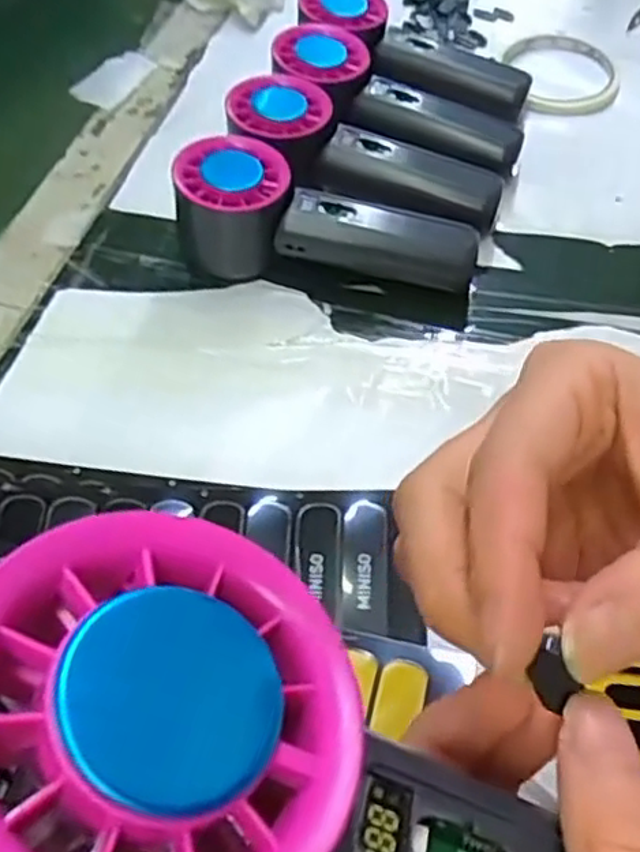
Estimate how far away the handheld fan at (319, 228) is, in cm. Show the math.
Opposite edges: (176, 218), (476, 232)
Real size ≈ 16.2 cm
Size in pixels = √((476 − 176)² + (232 − 218)²) = 300 px
Focal length ≈ 790 px
Depth = focal length × real size / size in pixels = 790 × 16.2 / 300 = 42.7 cm
